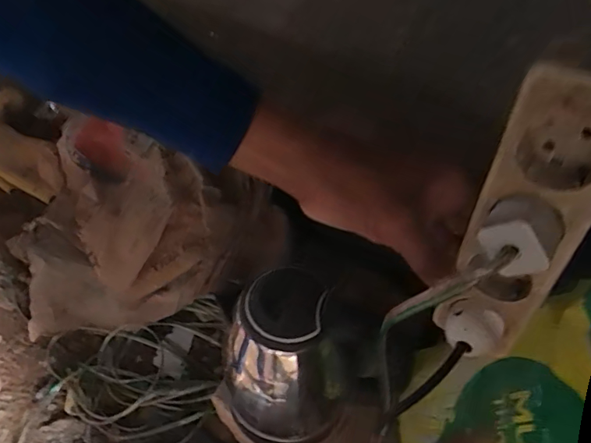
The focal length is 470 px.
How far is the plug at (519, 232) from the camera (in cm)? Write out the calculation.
Edge pixels: (476, 235), (563, 235)
Real size ≈ 4.4 cm
Size in pixels = 563 - 476 = 87 px
Depth = focal length * real size / size in pixels = 470 * 4.4 / 87 = 23.8 cm
